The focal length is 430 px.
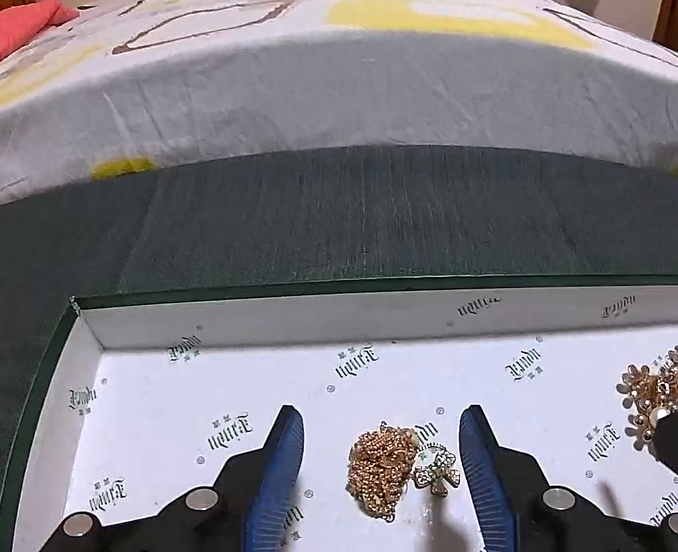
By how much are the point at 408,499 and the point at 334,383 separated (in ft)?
0.181

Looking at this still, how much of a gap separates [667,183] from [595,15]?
1696 millimetres

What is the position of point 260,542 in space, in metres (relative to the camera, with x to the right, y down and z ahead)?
(-0.017, 0.052, 0.072)

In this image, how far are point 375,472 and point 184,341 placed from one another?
100 mm

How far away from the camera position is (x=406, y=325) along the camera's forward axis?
0.175 meters

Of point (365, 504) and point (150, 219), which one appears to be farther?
point (150, 219)

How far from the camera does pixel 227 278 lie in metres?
0.244

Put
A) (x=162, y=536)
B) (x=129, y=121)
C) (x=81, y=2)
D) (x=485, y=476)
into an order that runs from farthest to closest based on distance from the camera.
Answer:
(x=81, y=2), (x=129, y=121), (x=485, y=476), (x=162, y=536)

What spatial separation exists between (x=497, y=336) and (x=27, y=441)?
20.1 centimetres

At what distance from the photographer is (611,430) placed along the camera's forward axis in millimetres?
142

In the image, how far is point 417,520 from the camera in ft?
0.419

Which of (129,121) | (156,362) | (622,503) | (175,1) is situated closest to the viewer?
(622,503)

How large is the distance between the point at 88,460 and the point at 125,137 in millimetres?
301

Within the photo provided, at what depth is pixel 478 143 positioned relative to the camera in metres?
0.339

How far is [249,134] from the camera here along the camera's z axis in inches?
13.61

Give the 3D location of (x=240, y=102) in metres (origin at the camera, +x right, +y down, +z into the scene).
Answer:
(-0.084, -0.146, 0.335)

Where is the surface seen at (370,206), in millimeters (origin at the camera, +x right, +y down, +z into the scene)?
(20, -46, 281)

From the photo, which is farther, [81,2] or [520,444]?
[81,2]

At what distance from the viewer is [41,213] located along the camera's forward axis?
0.321 m

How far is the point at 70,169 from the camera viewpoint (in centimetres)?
35.9

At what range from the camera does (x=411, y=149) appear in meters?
0.328

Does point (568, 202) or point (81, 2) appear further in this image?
point (81, 2)

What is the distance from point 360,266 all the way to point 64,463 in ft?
0.603
